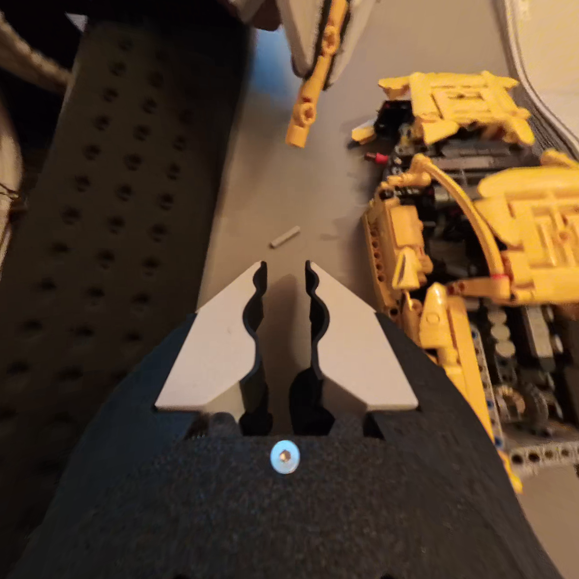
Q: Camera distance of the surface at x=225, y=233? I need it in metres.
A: Around 0.172 m
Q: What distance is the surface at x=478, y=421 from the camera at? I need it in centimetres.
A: Around 5.9 cm
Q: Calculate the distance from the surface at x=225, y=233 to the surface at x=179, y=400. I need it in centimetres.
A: Around 12.9 cm
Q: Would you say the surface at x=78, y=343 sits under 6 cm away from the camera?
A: No
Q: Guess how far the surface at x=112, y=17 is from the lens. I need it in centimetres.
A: Around 16.8 cm
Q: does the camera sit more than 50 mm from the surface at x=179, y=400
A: Yes
